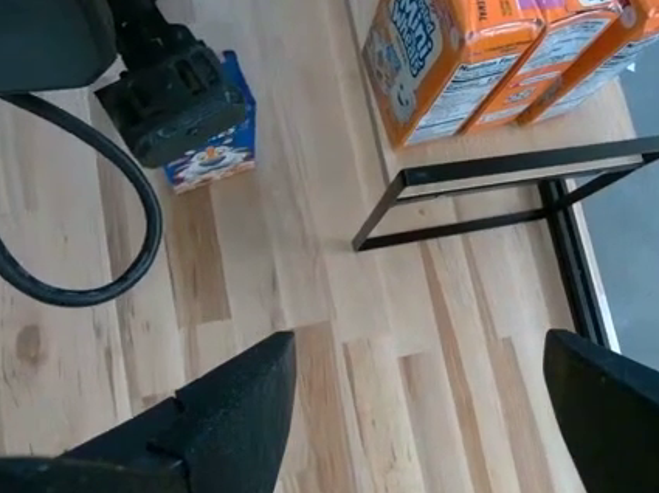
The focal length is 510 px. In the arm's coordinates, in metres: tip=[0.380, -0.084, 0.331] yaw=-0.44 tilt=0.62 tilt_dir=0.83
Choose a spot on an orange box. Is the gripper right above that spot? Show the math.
Orange box: at (453, 31)
Spot straight below the gripper: (309, 374)
Gap right in the picture ~ 0.040 m
Gap up in the picture ~ 0.146 m
Picture right, in the arm's axes = (cos(yaw), sin(yaw)) = (cos(-0.44), sin(-0.44)) = (0.905, -0.426)
Picture up, in the arm's axes = (-sin(yaw), cos(yaw)) = (0.426, 0.905)
Move = gap right * picture right + gap up * picture up = 0.040 * (0.905, -0.426) + 0.146 * (0.426, 0.905) = (0.098, 0.115) m
Target = tip + move = (0.380, -0.084) + (0.098, 0.115) = (0.478, 0.031) m
Length of the move = sqrt(0.098**2 + 0.115**2) = 0.151 m
Lined up (within 0.02 m)? 0.151 >= 0.02, so no
